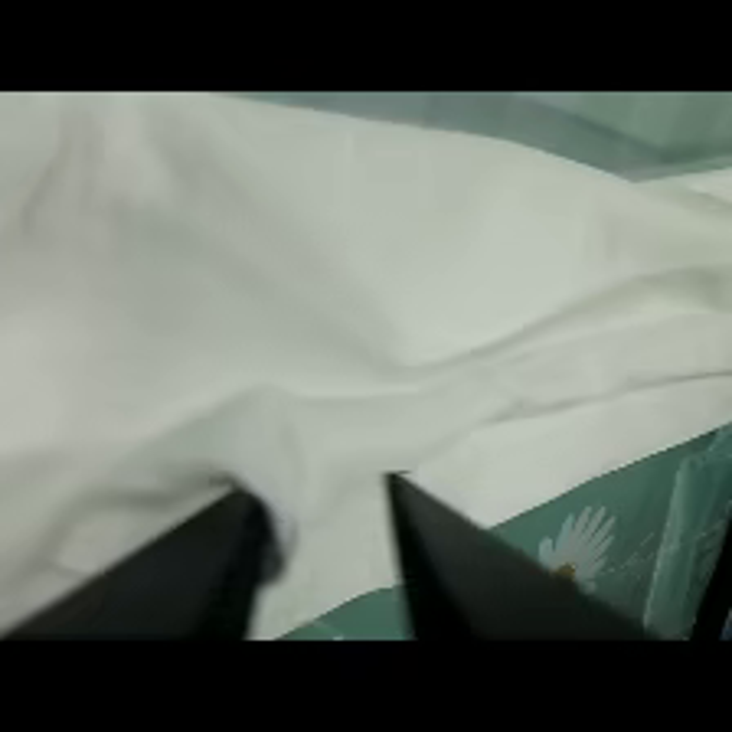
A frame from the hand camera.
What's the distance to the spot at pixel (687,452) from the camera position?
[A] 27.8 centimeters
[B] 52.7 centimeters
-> B
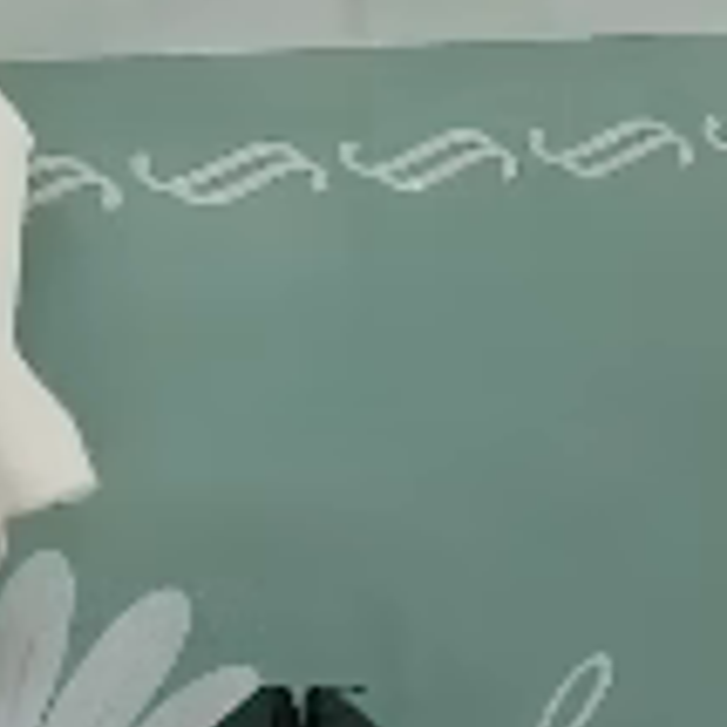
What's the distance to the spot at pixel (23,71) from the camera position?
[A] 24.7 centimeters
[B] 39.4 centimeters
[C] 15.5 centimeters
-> A
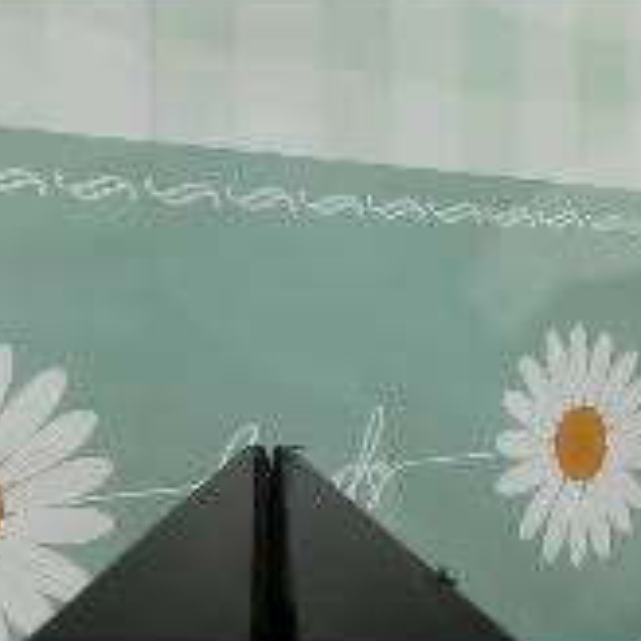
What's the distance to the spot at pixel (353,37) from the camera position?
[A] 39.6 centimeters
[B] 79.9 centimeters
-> A
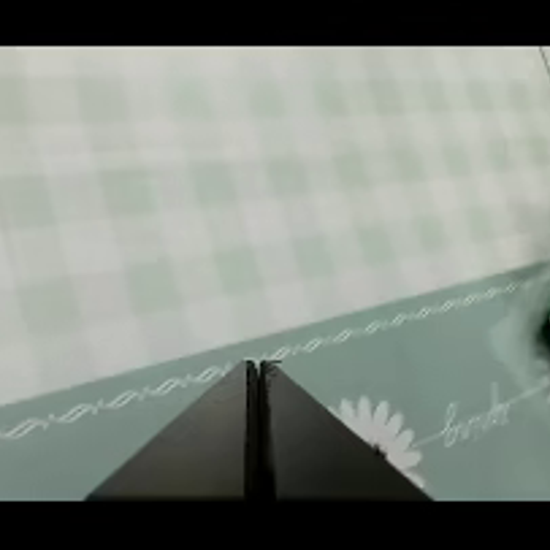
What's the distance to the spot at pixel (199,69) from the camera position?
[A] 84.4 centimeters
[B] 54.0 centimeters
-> B
